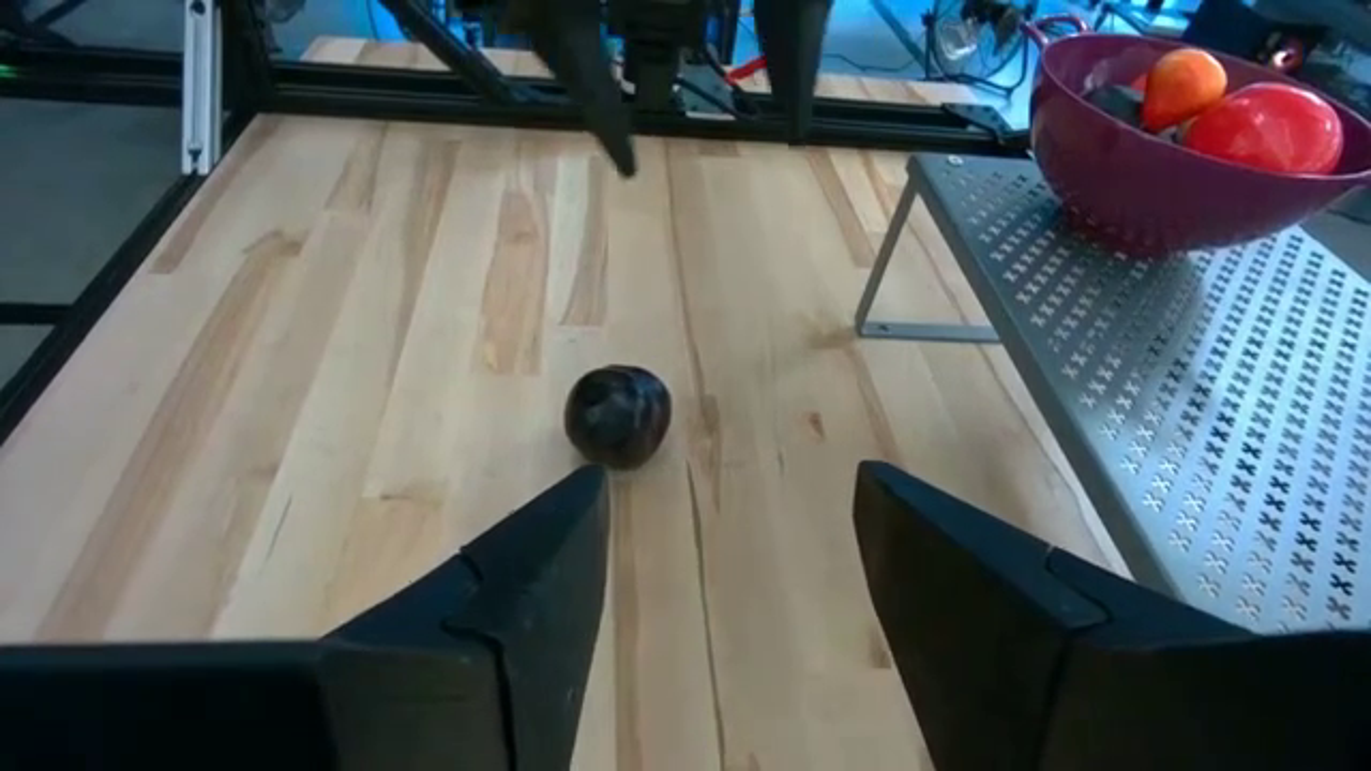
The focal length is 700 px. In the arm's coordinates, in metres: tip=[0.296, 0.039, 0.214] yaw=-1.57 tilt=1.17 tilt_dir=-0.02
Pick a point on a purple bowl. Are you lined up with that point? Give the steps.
Purple bowl: at (1164, 200)
Where the gripper would land if lowered straight down: below the image
Error right in the image ≈ 0.206 m
Error up in the image ≈ 0.209 m
Image right, in the arm's axes = (cos(yaw), sin(yaw)) = (cos(-1.57), sin(-1.57)) = (0.001, -1.000)
Image up, in the arm's axes = (-sin(yaw), cos(yaw)) = (1.000, 0.001)
Move = error right × image right + error up × image up = 0.206 × (0.001, -1.000) + 0.209 × (1.000, 0.001) = (0.209, -0.206) m
Goal = tip + move = (0.296, 0.039) + (0.209, -0.206) = (0.505, -0.167) m
Distance to move = √(0.209² + (-0.206)²) = 0.293 m
Lined up (within 0.02 m)? 0.293 ≥ 0.02, so no
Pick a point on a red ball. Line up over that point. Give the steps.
Red ball: at (1269, 129)
Where the gripper would land if lowered straight down: below the image
Error right in the image ≈ 0.237 m
Error up in the image ≈ 0.215 m
Image right, in the arm's axes = (cos(yaw), sin(yaw)) = (cos(-1.57), sin(-1.57)) = (0.001, -1.000)
Image up, in the arm's axes = (-sin(yaw), cos(yaw)) = (1.000, 0.001)
Move = error right × image right + error up × image up = 0.237 × (0.001, -1.000) + 0.215 × (1.000, 0.001) = (0.215, -0.237) m
Goal = tip + move = (0.296, 0.039) + (0.215, -0.237) = (0.511, -0.198) m
Distance to move = √(0.215² + (-0.237)²) = 0.320 m
Lined up already (within 0.02 m)? 0.320 ≥ 0.02, so no
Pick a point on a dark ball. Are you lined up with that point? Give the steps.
Dark ball: at (615, 418)
Where the gripper would land if lowered straight down: below the image
Error right in the image ≈ -0.034 m
Error up in the image ≈ 0.183 m
Image right, in the arm's axes = (cos(yaw), sin(yaw)) = (cos(-1.57), sin(-1.57)) = (0.001, -1.000)
Image up, in the arm's axes = (-sin(yaw), cos(yaw)) = (1.000, 0.001)
Move = error right × image right + error up × image up = -0.034 × (0.001, -1.000) + 0.183 × (1.000, 0.001) = (0.183, 0.034) m
Goal = tip + move = (0.296, 0.039) + (0.183, 0.034) = (0.479, 0.073) m
Distance to move = √(0.183² + 0.034²) = 0.186 m
Lined up (within 0.02 m)? 0.186 ≥ 0.02, so no
